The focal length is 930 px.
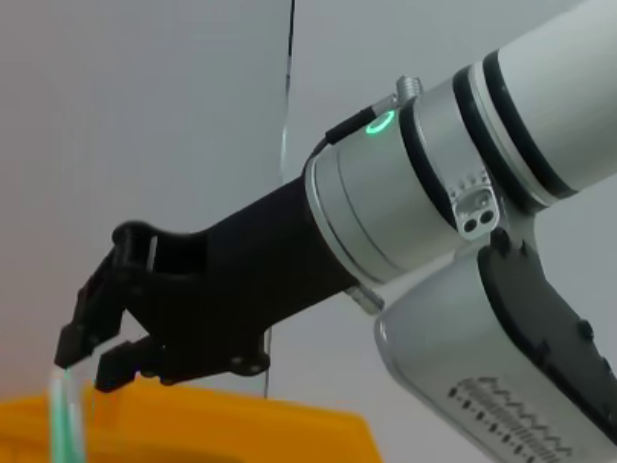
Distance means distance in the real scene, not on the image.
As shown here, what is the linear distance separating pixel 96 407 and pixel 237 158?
0.307 m

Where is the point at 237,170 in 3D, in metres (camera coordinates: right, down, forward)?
(-0.065, -0.056, 0.852)

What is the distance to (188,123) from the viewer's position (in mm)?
780

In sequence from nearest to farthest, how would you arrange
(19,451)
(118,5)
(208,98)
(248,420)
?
(19,451) < (248,420) < (118,5) < (208,98)

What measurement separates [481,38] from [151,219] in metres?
0.347

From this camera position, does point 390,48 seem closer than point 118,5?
No

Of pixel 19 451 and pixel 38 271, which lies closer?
pixel 19 451

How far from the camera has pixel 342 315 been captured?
2.918 feet

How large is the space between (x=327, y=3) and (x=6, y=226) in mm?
432

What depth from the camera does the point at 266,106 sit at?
35.23 inches

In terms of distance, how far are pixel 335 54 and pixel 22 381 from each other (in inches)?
17.46

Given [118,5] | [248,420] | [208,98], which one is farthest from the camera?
[208,98]

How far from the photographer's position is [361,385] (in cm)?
88.0

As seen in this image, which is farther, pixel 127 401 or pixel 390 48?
pixel 390 48

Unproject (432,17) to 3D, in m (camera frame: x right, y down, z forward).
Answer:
(0.118, -0.202, 0.869)

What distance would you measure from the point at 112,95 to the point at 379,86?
29.0 centimetres

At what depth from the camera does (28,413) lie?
1.826 ft

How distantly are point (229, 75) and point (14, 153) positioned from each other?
0.881 feet

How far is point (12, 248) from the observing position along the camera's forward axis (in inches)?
24.23

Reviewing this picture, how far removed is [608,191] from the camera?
802 mm

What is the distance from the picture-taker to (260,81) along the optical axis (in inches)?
34.71

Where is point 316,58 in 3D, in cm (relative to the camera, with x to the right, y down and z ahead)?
(0.8, -17.1, 91.2)

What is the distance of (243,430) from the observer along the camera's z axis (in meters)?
0.594
